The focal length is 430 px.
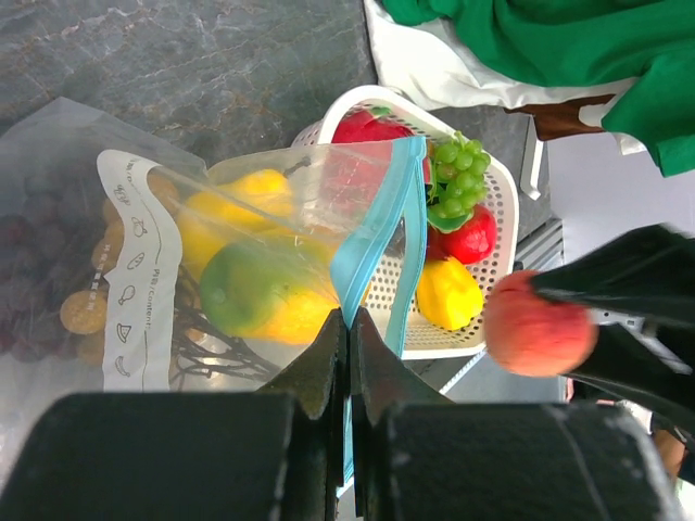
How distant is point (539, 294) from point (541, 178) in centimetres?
65.8

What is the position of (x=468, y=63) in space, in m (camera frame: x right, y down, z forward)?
(0.143, -0.248, 0.527)

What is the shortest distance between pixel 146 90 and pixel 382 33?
0.856 ft

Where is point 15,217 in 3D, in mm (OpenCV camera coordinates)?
(-217, -29, 271)

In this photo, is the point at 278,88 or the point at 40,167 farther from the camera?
the point at 278,88

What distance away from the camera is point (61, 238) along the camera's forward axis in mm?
288

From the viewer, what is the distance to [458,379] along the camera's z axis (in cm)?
67.6

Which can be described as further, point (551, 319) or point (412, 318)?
point (412, 318)

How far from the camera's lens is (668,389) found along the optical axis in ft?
0.797

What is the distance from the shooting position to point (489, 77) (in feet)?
1.737

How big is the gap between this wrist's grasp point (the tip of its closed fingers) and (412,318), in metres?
0.422

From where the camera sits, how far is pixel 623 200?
80.4cm

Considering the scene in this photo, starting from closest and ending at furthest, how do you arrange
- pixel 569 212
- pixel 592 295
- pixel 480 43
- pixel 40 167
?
pixel 592 295, pixel 40 167, pixel 480 43, pixel 569 212

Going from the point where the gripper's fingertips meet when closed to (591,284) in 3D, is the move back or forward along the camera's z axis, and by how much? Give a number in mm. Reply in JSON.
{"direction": "forward", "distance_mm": 86}

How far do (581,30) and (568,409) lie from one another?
0.517 meters

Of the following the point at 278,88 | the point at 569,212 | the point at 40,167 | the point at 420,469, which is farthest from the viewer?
the point at 569,212

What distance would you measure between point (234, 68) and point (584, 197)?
2.441 ft

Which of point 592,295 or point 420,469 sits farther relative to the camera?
point 592,295

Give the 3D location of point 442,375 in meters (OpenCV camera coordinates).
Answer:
(0.133, 0.169, 0.640)

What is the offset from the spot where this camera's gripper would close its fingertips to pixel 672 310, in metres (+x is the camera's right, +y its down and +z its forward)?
(0.162, 0.006, 0.062)

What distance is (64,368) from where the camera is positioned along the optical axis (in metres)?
0.292

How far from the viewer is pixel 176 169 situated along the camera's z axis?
32.6 cm

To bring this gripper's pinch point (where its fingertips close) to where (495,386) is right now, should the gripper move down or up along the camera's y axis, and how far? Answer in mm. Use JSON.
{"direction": "down", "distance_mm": 209}

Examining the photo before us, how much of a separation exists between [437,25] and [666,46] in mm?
240

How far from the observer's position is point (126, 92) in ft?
1.010

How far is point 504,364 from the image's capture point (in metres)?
0.252

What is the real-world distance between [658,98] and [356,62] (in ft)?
1.001
